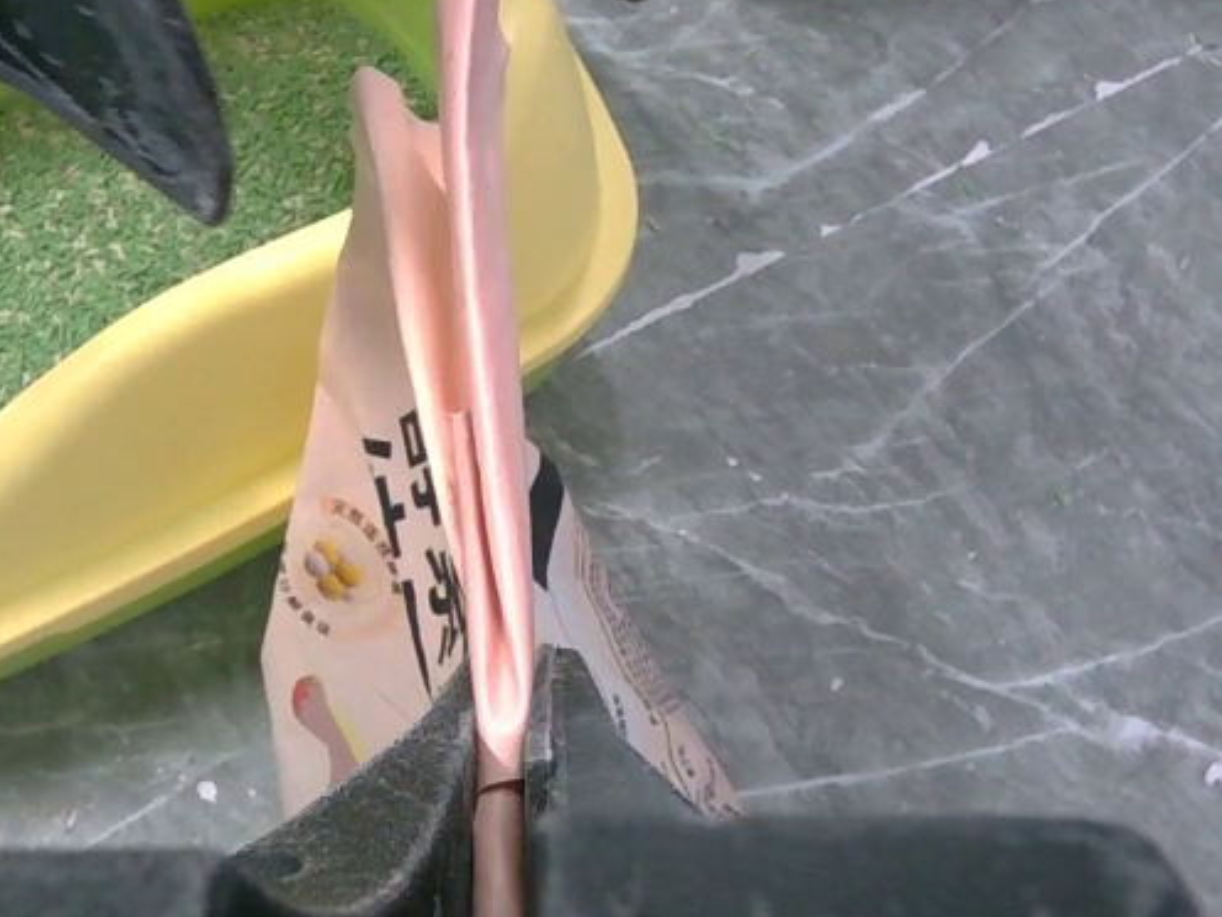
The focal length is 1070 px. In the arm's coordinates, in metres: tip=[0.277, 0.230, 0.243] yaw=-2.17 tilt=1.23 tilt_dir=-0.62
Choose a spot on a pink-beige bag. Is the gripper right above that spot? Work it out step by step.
Pink-beige bag: at (410, 592)
Going straight down, the gripper lands at: (530, 674)
Error right in the image ≈ -0.027 m
Error up in the image ≈ 0.039 m
Image right, in the arm's axes = (cos(yaw), sin(yaw)) = (cos(-2.17), sin(-2.17)) = (-0.564, -0.826)
Image up, in the arm's axes = (-sin(yaw), cos(yaw)) = (0.826, -0.564)
Move = error right × image right + error up × image up = -0.027 × (-0.564, -0.826) + 0.039 × (0.826, -0.564) = (0.047, 0.000) m
Goal = tip + move = (0.277, 0.230) + (0.047, 0.000) = (0.324, 0.230) m
Length of the move = √(0.047² + 0.000²) = 0.047 m
Lined up (within 0.02 m)? 0.047 ≥ 0.02, so no
